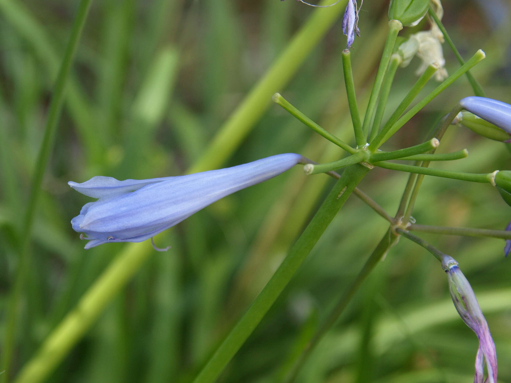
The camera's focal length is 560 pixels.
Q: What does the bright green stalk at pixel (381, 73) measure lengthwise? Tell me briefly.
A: Looks like 2.0 centimeters.
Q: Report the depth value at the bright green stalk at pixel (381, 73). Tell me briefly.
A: Around 9.3 centimeters.
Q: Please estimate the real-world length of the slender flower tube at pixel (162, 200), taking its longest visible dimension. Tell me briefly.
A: Best guess, 4.0 centimeters.
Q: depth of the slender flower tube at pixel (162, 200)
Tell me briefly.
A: Roughly 9.2 centimeters.
